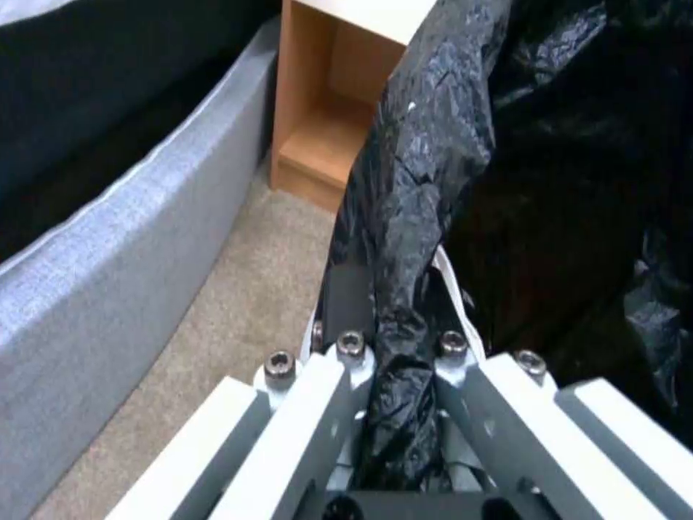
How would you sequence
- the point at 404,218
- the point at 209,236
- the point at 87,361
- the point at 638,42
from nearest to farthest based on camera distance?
1. the point at 404,218
2. the point at 638,42
3. the point at 87,361
4. the point at 209,236

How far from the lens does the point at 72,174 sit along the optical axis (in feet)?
1.050

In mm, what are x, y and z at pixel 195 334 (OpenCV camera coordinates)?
(-211, 78, 499)

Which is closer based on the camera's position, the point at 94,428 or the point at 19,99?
the point at 19,99

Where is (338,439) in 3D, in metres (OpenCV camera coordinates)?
(-0.002, 0.029, 0.078)

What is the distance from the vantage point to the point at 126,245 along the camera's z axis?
344 mm

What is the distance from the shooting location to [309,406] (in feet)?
0.234

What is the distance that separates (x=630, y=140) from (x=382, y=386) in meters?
0.178

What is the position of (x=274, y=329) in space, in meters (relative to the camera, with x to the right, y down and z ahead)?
(-0.107, 0.078, 0.533)

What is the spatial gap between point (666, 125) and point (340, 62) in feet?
2.570

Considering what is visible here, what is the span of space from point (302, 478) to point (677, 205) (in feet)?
0.743

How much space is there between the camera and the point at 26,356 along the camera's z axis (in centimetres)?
28.0

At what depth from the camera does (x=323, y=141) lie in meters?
0.742

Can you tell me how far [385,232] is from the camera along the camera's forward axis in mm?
101

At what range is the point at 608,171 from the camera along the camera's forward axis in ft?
0.624

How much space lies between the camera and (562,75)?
15.4cm

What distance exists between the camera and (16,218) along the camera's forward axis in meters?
0.282

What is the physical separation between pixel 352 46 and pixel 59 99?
669 mm

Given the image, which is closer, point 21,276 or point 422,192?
point 422,192

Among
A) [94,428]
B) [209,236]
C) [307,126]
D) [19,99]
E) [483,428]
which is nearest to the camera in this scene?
[483,428]

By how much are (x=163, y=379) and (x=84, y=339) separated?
13.6 centimetres

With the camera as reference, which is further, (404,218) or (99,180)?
(99,180)

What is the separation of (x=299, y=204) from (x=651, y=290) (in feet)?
1.921
